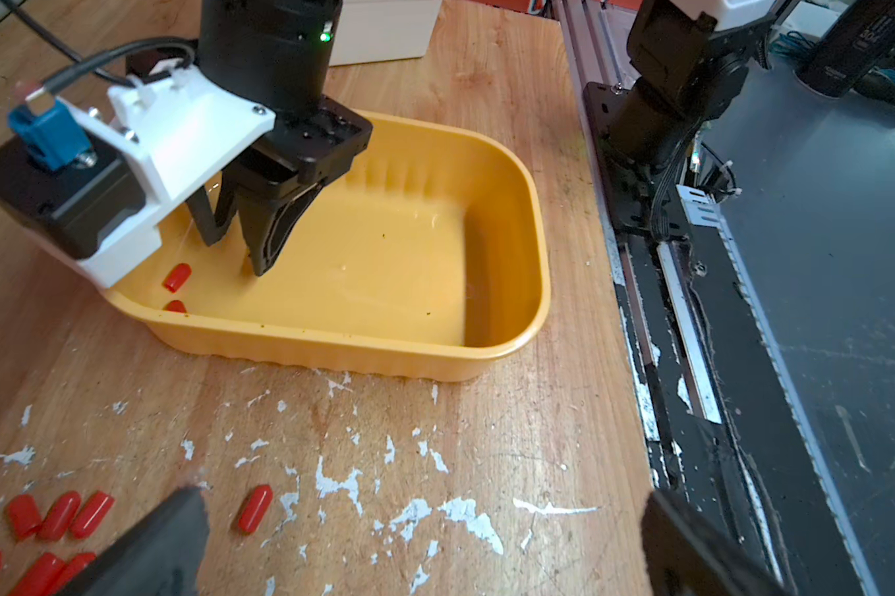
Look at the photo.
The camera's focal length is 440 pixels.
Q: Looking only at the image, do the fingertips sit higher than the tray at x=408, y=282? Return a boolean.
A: False.
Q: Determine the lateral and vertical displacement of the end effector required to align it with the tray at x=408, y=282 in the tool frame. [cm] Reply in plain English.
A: To center the tray at x=408, y=282 on the tool axis, the gripper moves 0.6 cm to the left and 6.9 cm down.
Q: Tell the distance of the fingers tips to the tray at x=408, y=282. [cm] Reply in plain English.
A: The distance separating the tray at x=408, y=282 from the fingertips is 22.3 cm.
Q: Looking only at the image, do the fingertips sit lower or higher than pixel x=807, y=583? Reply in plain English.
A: The fingertips are higher in the image.
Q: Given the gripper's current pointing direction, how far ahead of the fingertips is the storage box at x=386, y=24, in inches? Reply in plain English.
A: Along where the gripper points, the separation between its tips and the storage box at x=386, y=24 is 16.4 in.
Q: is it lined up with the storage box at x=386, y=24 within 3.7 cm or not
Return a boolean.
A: false
